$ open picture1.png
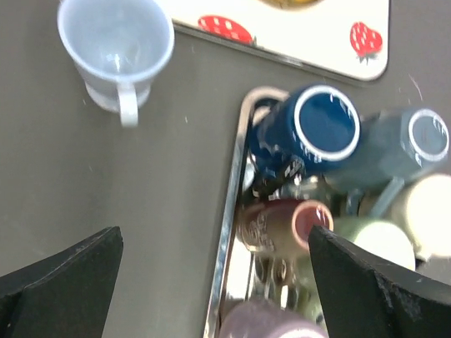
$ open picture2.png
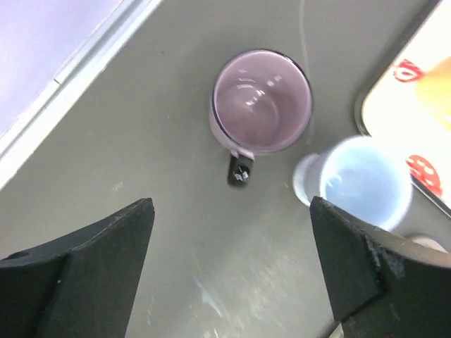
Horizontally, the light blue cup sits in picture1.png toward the left.
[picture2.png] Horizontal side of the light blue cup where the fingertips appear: left
